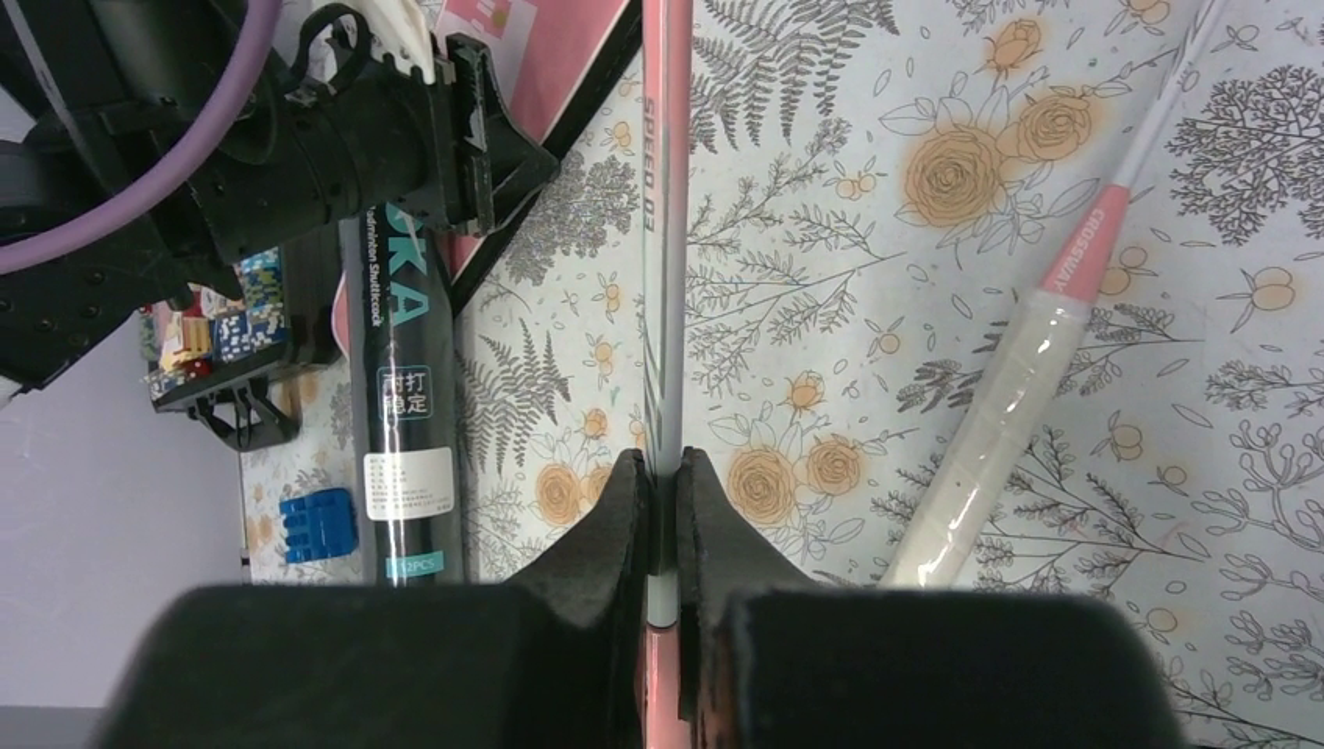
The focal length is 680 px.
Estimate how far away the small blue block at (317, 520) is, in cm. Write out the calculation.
True span ≈ 5.5 cm
Edges: (313, 493), (324, 558)
Span in pixels = √((324 − 313)² + (558 − 493)²) = 66 px
Depth = focal length × true span ÷ span in pixels = 680 × 5.5 ÷ 66 = 56.7 cm
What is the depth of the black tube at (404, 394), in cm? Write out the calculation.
True span ≈ 6.3 cm
Edges: (355, 397), (455, 392)
Span in pixels = √((455 − 355)² + (397 − 392)²) = 100 px
Depth = focal length × true span ÷ span in pixels = 680 × 6.3 ÷ 100 = 42.8 cm
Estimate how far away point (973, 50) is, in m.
0.29
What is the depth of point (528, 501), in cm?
45.1
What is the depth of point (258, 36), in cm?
23.1
